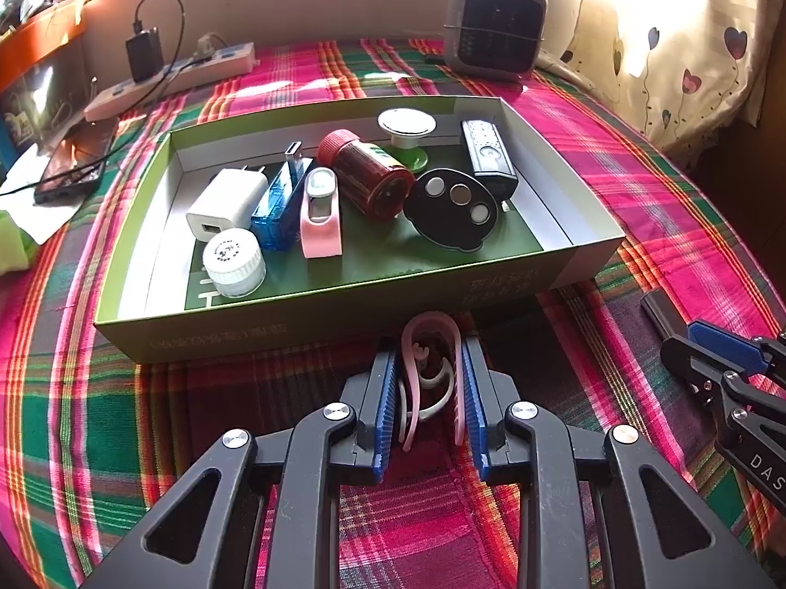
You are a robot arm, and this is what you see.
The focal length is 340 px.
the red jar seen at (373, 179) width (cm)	3.1
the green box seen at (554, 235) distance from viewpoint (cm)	18.8
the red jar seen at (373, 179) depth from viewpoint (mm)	155
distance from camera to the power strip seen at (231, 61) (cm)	29.8
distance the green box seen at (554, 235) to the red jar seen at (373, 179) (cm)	11.0
